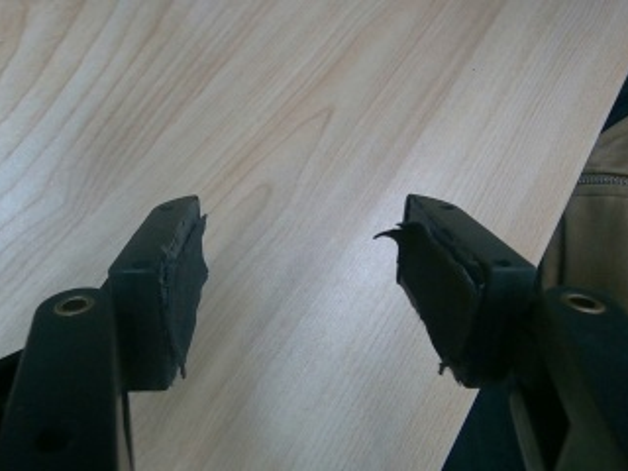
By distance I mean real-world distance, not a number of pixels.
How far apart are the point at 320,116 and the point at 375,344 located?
0.10 meters

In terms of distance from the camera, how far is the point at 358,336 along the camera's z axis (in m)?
0.18

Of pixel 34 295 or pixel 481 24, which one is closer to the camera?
pixel 34 295

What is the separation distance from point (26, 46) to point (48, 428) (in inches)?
6.80

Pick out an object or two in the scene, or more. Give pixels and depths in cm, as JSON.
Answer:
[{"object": "tan sleeve", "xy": [623, 218], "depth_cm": 25.9}]

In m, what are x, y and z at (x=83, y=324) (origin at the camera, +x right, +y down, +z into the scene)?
(-0.037, 0.015, 0.066)

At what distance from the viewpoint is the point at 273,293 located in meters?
0.17

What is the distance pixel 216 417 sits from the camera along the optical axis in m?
0.16

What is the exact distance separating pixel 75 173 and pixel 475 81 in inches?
7.79

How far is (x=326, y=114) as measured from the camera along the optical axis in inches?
7.75

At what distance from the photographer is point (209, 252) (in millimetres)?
167

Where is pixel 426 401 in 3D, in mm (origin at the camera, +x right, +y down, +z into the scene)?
(47, 70, 186)

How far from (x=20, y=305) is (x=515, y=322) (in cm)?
15.4

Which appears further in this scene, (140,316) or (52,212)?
(52,212)

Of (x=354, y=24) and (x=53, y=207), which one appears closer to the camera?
(x=53, y=207)

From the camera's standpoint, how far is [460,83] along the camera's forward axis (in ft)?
0.74

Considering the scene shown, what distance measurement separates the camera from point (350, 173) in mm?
195

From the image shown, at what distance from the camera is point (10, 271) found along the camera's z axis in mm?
143
